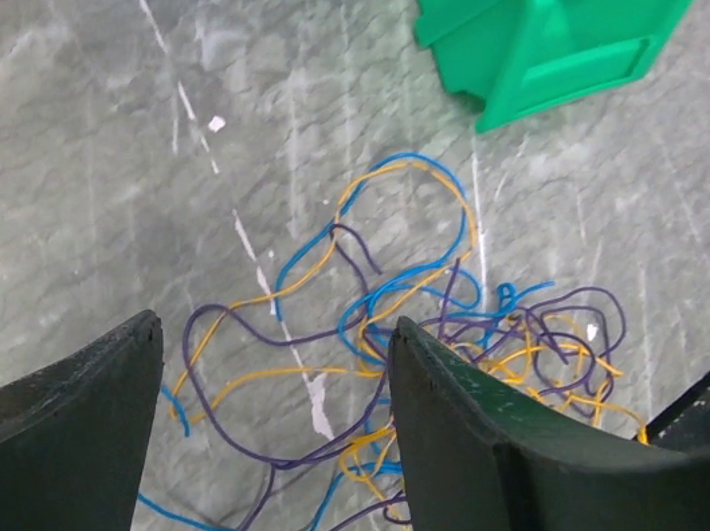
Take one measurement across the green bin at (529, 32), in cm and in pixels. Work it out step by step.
Physical span ≈ 13.2 cm
Edge pixels: (415, 32), (671, 32)
Span in pixels = 671 - 415 = 256 px
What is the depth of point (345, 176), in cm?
27.4
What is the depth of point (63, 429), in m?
0.087
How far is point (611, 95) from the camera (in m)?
0.352
